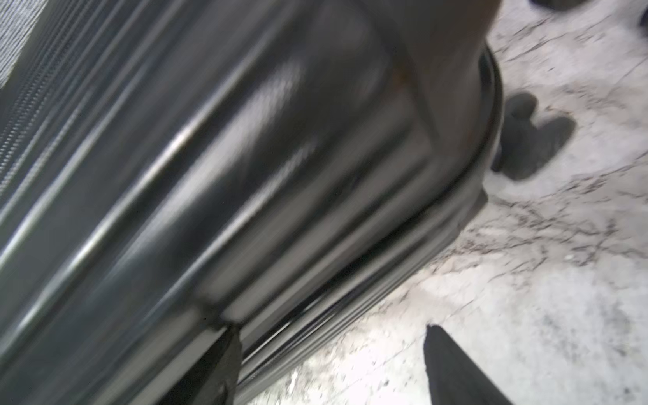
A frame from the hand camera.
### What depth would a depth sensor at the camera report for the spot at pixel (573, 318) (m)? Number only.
0.17

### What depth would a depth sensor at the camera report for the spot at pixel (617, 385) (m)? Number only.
0.15

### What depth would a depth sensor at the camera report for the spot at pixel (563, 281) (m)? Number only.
0.18

